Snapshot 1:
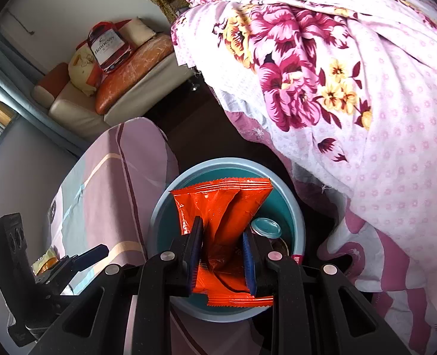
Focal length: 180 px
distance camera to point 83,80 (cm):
92
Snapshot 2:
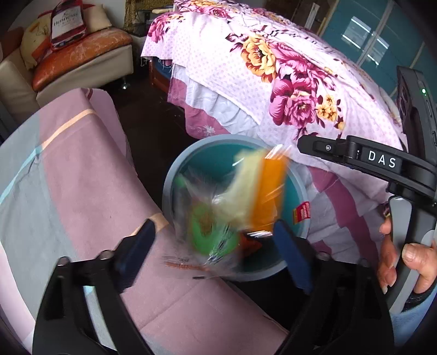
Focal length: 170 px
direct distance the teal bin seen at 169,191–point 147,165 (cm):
61
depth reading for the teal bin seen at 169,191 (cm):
22
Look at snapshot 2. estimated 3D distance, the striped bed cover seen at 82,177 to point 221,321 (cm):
21
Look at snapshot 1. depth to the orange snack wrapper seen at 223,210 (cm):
10
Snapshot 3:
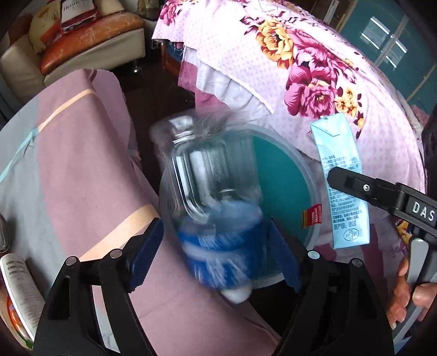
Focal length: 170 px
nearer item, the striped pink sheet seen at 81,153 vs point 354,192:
point 354,192
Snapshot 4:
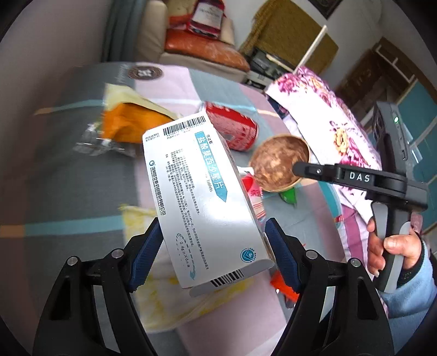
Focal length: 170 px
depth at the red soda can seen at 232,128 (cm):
23
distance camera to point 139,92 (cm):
26
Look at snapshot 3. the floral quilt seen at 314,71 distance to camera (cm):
20
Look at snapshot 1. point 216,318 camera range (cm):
18
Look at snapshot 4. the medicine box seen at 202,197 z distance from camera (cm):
10
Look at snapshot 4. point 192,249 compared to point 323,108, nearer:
point 192,249
